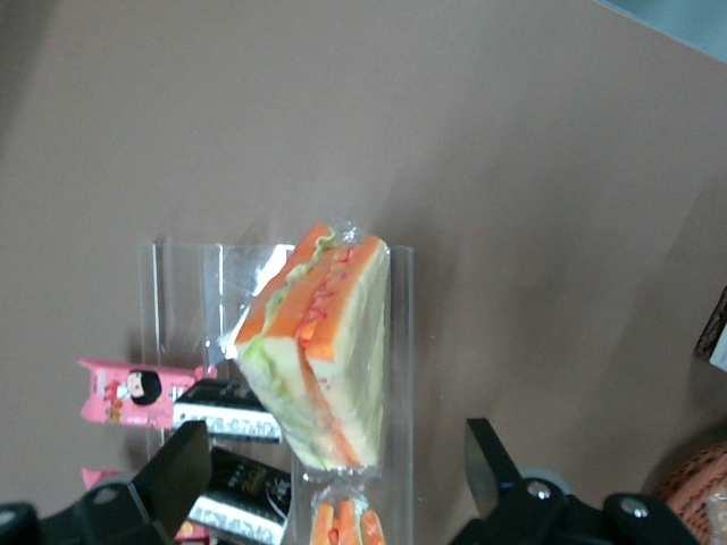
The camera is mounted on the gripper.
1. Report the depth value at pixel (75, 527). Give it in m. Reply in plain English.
It's 0.088 meters away.
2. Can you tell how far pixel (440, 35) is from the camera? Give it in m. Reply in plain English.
Depth: 0.402 meters.
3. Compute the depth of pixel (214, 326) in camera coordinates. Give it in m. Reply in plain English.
0.430 meters.
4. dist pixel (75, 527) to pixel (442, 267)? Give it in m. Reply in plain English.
~0.360 meters
